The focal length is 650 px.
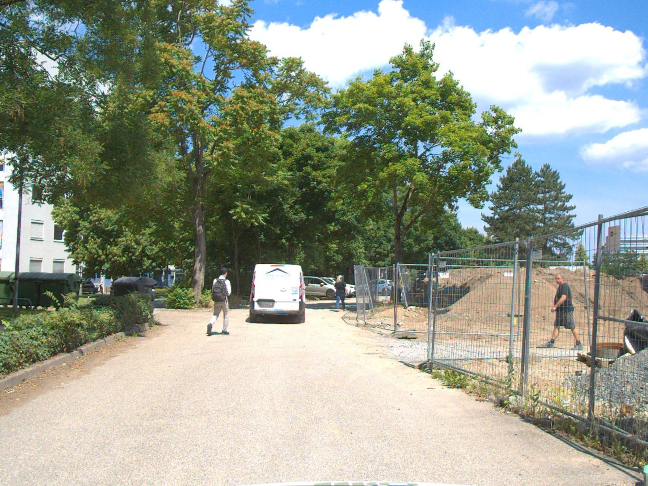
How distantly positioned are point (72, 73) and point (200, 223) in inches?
673

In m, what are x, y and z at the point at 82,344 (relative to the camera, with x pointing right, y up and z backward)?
(-4.46, -1.79, -12.15)

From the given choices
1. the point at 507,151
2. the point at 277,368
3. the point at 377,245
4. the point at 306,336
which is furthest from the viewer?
the point at 377,245

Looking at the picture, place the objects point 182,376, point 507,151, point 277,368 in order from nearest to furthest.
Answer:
point 182,376, point 277,368, point 507,151

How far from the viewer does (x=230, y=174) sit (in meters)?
32.3

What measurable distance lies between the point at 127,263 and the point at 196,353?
102 feet

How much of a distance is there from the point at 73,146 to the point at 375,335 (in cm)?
1031

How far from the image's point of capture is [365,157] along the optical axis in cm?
3087

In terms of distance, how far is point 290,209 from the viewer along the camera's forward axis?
131ft

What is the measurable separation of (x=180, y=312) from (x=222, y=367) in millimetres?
16866

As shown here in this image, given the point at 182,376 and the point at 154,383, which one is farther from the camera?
the point at 182,376

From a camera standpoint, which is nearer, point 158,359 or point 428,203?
point 158,359

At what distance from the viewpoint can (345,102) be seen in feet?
94.1

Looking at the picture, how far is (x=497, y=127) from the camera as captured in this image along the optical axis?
2915cm

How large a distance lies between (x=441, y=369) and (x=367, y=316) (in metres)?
15.3

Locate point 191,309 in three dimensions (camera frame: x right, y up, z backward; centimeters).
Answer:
(-569, -271, -2827)

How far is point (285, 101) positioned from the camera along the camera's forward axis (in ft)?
107

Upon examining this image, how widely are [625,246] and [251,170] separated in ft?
93.4

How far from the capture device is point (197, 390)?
28.6ft

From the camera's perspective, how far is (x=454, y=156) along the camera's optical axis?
88.3ft

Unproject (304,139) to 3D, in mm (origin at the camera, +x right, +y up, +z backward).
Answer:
(-1275, 6392, -42260)

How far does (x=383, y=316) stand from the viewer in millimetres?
26811
